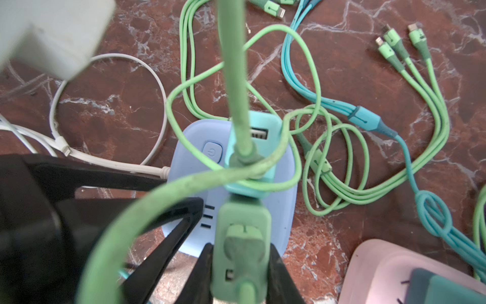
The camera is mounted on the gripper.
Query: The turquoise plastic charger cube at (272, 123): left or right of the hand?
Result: right
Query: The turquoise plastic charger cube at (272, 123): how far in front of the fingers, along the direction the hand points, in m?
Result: 0.021 meters
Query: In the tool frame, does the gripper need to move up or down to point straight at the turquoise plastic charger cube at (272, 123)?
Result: up
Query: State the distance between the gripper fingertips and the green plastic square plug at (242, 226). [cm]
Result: 2.6 centimeters
